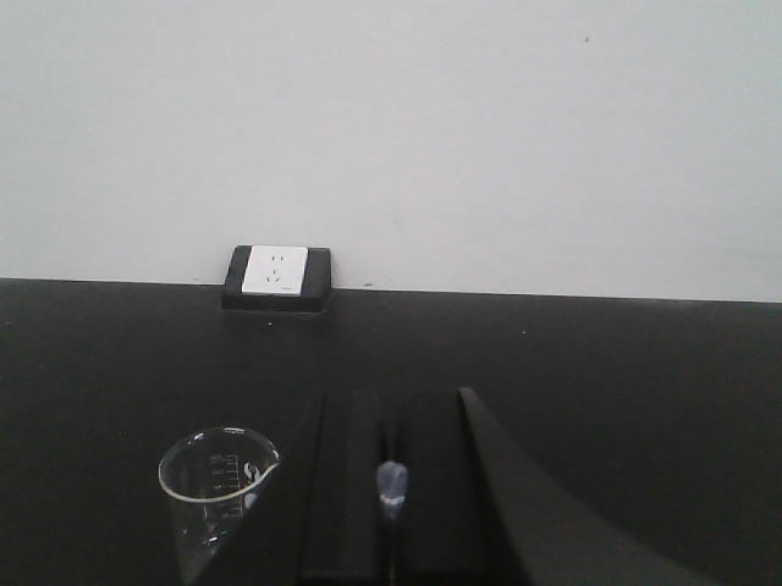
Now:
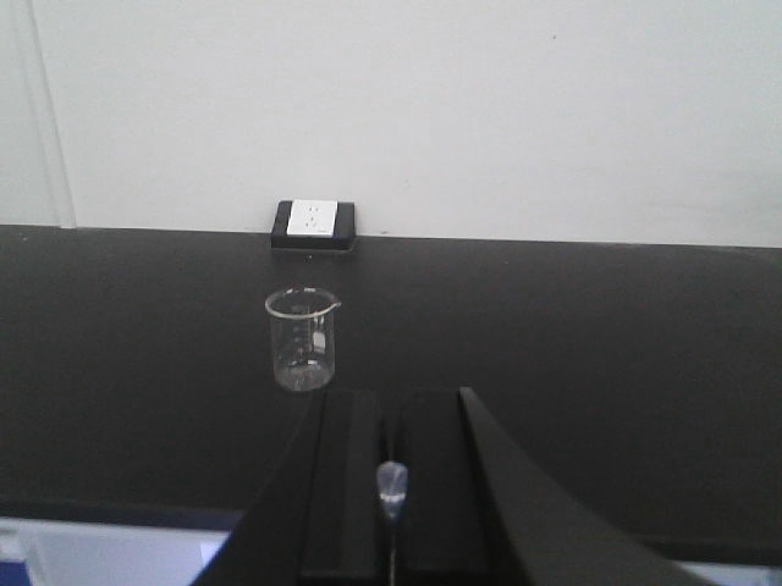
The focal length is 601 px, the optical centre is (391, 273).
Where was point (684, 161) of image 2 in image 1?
[752, 198]
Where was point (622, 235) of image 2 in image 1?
[669, 288]
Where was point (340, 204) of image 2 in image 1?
[311, 251]
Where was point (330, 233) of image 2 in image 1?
[297, 291]
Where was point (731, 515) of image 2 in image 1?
out of view
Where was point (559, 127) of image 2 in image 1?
[591, 154]
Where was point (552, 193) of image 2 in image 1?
[581, 237]
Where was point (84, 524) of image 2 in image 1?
out of view
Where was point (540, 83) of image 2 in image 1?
[568, 98]
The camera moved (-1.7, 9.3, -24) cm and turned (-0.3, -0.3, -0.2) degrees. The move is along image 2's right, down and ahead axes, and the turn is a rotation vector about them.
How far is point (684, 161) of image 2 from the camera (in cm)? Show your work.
Match in image 1: (752, 198)
Lens distortion: small
Without the rotation = (752, 198) rotated by (0.3, 0.3, 0.2) degrees = (757, 196)
Disparity in x = 757 − 684 = 73 px
Pixels from centre = 757 − 391 = 366 px
Depth = (focal length × move right − pixels from centre × move ahead) ÷ disparity = (601 × (-1.7) − 366 × (-24)) ÷ 73 = (-1021.7 − (-8784)) ÷ 73 = 7762.3 ÷ 73 = 106.3 cm
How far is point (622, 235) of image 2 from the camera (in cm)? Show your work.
Match in image 1: (669, 288)
Lens distortion: small
Without the rotation = (669, 288) rotated by (0.3, 0.3, 0.2) degrees = (673, 286)
Disparity in x = 673 − 622 = 51 px
Pixels from centre = 673 − 391 = 282 px
Depth = (focal length × move right − pixels from centre × move ahead) ÷ disparity = (601 × (-1.7) − 282 × (-24)) ÷ 51 = (-1021.7 − (-6768)) ÷ 51 = 5746.3 ÷ 51 = 112.7 cm
